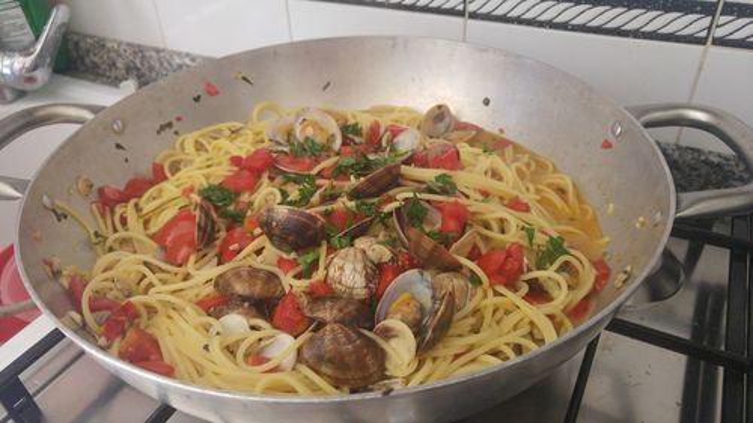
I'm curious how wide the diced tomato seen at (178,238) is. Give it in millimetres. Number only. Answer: 22
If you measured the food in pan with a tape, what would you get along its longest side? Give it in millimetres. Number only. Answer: 277
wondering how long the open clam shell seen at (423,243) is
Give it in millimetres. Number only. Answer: 39
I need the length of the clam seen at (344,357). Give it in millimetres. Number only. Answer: 35
